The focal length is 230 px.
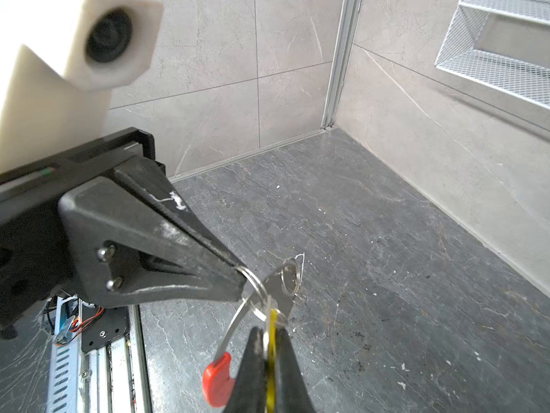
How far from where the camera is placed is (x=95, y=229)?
0.307ft

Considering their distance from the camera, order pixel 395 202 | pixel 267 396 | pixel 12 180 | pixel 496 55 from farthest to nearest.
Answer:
pixel 395 202 > pixel 496 55 > pixel 12 180 > pixel 267 396

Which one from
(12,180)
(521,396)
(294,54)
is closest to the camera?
(12,180)

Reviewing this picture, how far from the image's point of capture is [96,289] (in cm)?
11.5

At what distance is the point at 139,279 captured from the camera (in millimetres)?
124

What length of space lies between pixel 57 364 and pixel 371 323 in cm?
52.8

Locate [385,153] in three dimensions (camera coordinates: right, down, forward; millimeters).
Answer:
(338, -152, 714)

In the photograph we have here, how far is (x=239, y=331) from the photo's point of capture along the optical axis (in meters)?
0.406

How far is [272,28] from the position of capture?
1.987 feet

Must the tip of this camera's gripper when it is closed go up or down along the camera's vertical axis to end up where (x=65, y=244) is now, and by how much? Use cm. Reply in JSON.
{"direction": "up", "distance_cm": 3.5}

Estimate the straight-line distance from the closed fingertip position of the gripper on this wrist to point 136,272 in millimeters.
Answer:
82

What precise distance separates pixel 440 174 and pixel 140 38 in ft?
2.251

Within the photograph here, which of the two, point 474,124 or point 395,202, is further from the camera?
point 395,202

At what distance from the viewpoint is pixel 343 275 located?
47.5 centimetres

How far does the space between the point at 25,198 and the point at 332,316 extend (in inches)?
17.20

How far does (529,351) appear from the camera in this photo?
0.396m

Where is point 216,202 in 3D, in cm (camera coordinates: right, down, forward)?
(-15.2, -0.8, 59.4)

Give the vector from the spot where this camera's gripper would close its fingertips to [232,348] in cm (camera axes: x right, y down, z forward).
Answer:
(-6.9, 17.3, 29.5)

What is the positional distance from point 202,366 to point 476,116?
27.26 inches

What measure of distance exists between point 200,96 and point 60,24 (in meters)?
0.624

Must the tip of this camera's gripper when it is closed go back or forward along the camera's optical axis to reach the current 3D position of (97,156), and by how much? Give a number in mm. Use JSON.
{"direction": "forward", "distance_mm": 20}

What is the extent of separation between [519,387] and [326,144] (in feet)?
2.100

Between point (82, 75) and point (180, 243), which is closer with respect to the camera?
point (82, 75)

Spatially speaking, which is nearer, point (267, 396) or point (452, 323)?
point (267, 396)

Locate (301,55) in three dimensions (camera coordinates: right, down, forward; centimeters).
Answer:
(7.8, -41.9, 69.1)

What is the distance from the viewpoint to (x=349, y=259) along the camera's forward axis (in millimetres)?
498

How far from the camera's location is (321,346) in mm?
393
